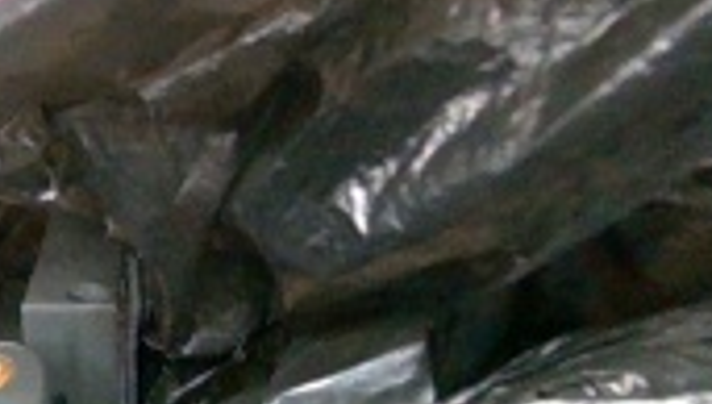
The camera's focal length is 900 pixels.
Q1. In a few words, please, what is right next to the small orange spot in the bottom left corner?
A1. A grey, rounded surface around it

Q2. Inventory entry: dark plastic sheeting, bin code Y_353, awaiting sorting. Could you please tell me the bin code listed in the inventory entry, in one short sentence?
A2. The bin code is Y_353.

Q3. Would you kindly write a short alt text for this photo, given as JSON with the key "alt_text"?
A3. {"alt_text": "Blurry close-up of shiny, crumpled dark plastic with a grey boxy part at the lower left"}

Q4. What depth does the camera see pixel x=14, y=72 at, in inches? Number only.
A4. 2.9

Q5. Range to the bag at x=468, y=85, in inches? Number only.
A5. 2.9

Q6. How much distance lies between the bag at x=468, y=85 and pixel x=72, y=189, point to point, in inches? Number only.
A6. 1.4

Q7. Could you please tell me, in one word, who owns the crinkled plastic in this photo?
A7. Unknown

